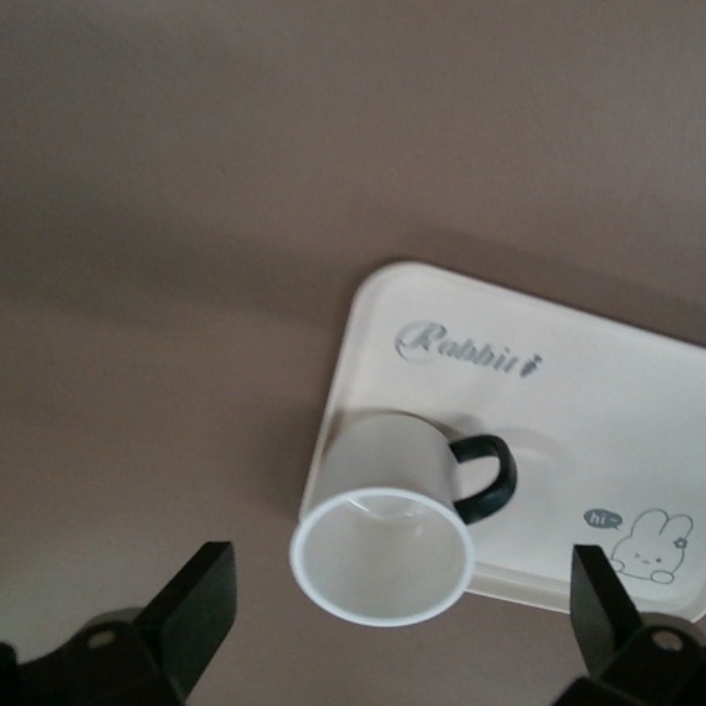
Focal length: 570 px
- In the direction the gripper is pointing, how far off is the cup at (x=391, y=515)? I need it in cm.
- about 22.4 cm
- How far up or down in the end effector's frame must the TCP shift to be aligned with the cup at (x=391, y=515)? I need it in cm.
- 6.6 cm down
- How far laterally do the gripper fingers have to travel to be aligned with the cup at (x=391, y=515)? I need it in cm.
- 2.2 cm left
